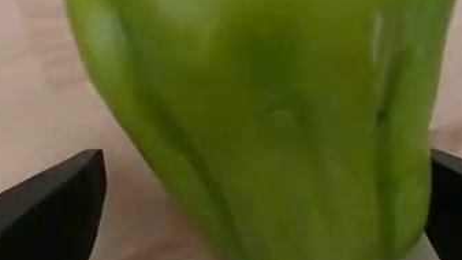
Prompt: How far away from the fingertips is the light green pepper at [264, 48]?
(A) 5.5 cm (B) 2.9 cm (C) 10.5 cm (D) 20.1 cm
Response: A

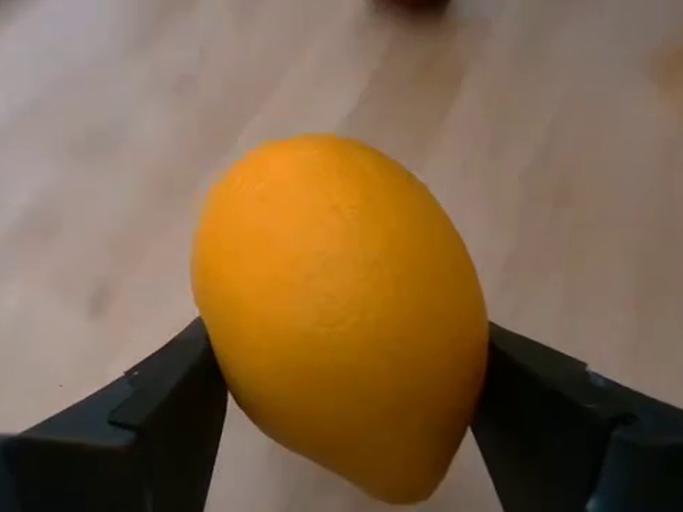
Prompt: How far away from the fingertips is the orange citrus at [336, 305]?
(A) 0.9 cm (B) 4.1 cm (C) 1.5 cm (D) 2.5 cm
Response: B

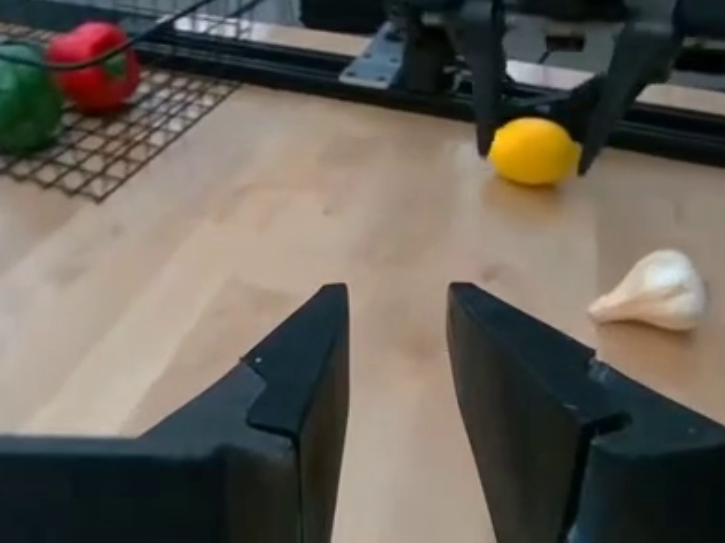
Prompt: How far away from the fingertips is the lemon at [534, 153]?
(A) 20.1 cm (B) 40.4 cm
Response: B

